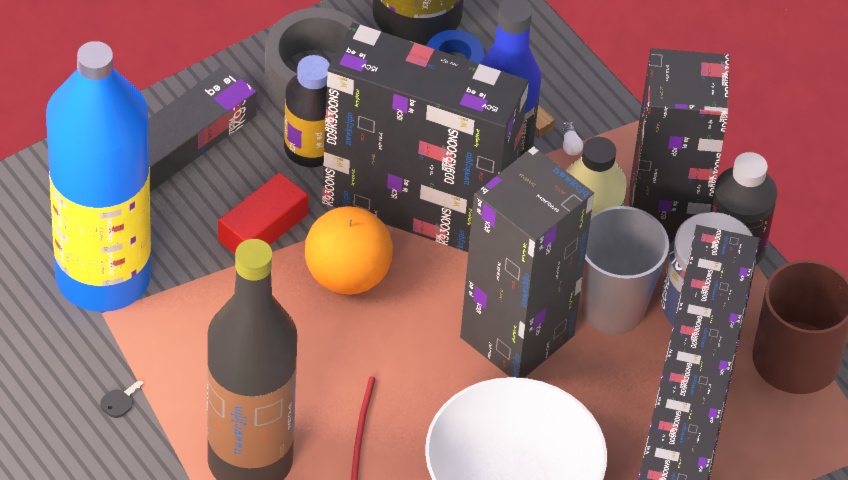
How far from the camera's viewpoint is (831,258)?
425.6 cm

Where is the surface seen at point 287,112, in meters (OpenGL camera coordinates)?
(-0.127, 0.119, -3.346)

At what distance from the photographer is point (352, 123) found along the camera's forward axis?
3252mm

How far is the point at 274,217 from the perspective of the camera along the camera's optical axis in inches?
130.20

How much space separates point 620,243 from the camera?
3277mm

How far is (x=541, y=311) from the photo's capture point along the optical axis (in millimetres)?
3186

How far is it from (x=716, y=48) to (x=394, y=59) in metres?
1.292

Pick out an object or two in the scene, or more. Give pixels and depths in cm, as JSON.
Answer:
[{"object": "box", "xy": [525, 263], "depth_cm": 311.2}, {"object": "bottle", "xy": [99, 184], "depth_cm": 312.5}]

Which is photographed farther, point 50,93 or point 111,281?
point 50,93

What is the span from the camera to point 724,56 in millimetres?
3234

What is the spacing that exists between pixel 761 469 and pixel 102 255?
0.617 m

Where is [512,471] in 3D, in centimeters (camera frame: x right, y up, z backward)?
(7.8, -20.5, -318.6)

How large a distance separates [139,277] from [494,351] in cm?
32.9

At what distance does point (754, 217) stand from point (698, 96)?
14.0 centimetres

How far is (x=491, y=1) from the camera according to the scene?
3523 millimetres

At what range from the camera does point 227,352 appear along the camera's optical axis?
301.3cm

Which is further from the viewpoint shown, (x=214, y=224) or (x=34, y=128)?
(x=34, y=128)
